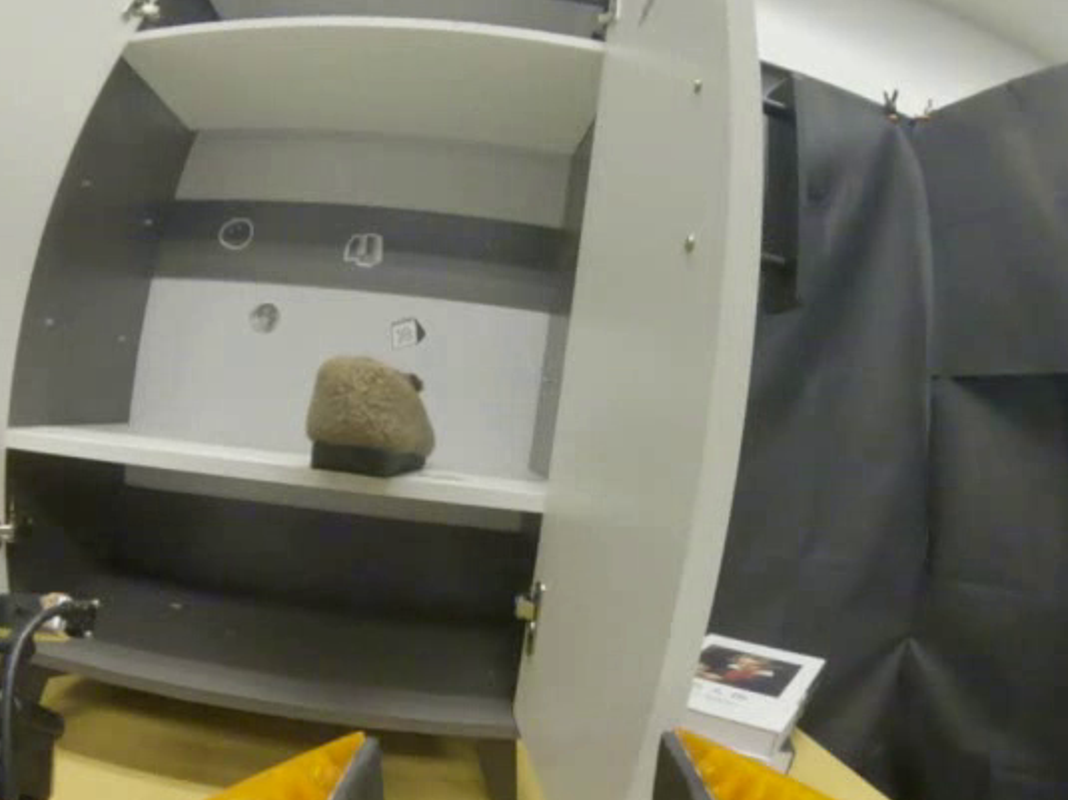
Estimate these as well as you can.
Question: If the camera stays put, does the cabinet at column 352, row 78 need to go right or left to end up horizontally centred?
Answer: Right.

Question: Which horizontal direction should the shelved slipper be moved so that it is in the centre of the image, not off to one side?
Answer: Right.

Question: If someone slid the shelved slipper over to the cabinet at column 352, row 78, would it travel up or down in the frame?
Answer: Up.

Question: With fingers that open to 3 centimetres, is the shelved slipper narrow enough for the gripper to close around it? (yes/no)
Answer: No.

